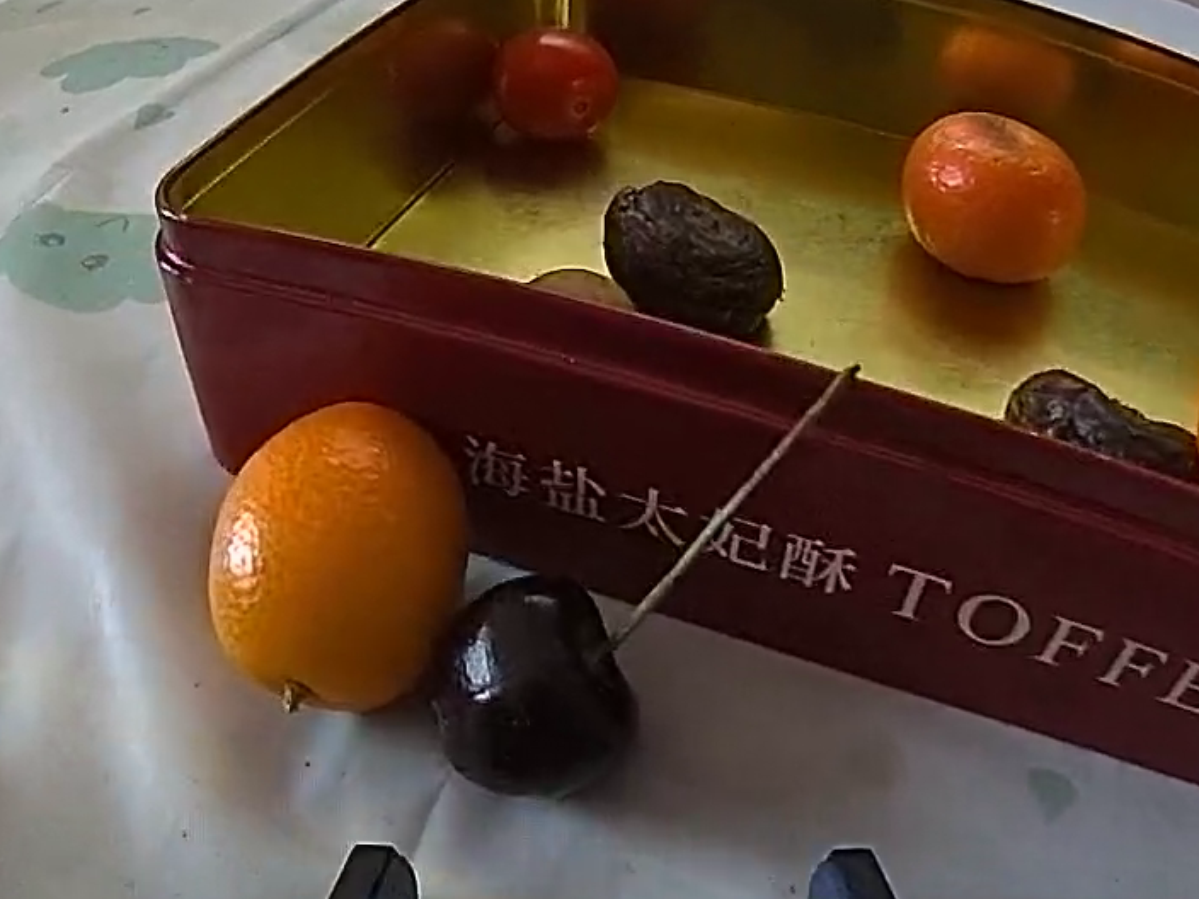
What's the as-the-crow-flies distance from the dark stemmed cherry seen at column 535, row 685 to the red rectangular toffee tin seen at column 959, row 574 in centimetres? 5.6 cm.
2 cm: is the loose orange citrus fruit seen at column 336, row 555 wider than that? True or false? True.
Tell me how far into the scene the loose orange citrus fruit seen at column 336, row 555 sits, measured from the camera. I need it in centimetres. 12.7 cm.
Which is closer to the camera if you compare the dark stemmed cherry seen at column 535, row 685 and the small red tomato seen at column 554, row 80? The dark stemmed cherry.
